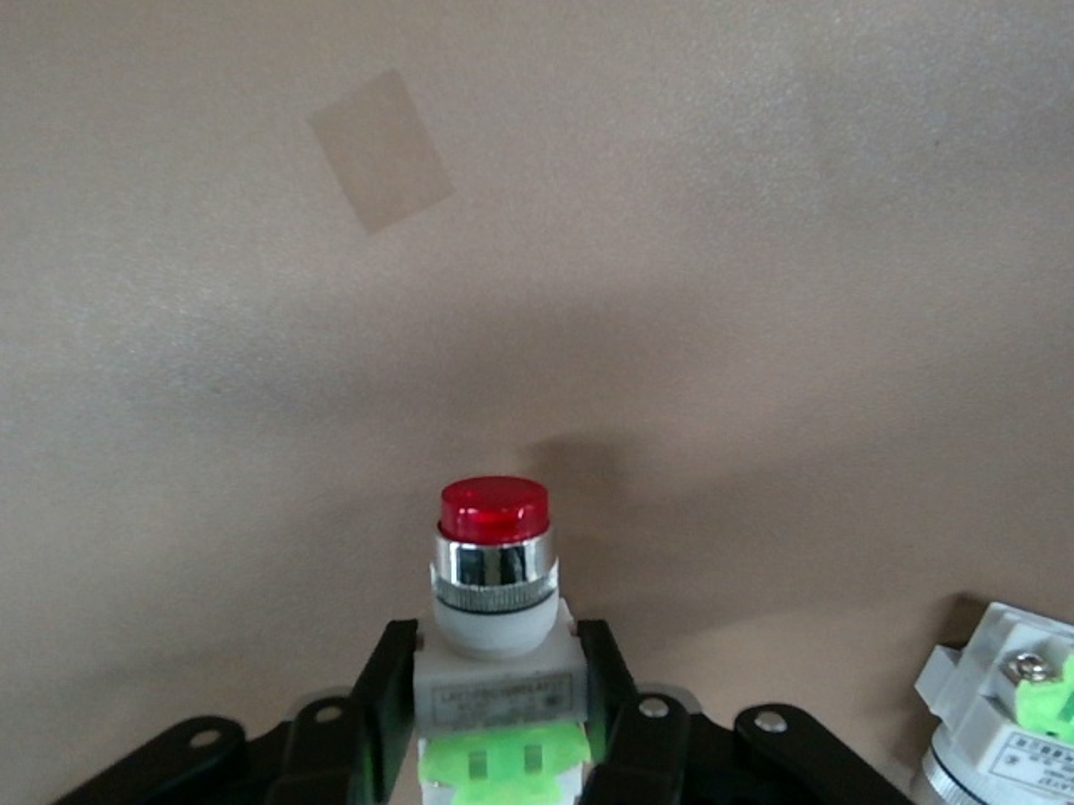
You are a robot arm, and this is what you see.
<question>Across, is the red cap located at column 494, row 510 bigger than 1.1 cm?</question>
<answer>Yes</answer>
